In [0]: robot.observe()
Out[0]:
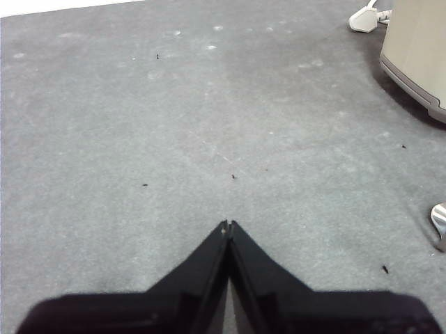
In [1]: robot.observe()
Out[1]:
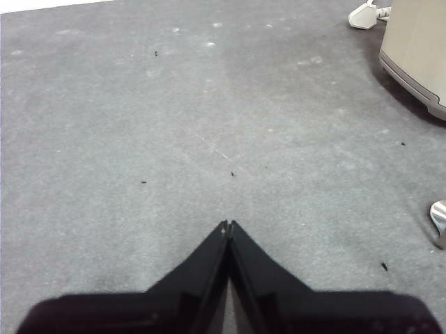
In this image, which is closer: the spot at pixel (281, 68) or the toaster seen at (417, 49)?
toaster seen at (417, 49)

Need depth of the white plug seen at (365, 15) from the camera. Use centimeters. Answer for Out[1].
44.4

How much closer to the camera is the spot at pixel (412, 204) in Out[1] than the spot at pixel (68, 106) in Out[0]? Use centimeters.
13.0

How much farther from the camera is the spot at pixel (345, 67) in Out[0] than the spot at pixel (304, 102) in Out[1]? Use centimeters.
5.3

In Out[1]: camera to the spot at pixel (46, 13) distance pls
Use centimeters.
59.1

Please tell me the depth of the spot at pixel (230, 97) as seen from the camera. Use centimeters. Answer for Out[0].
35.0

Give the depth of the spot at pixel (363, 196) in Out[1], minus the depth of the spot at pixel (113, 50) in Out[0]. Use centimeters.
-22.7

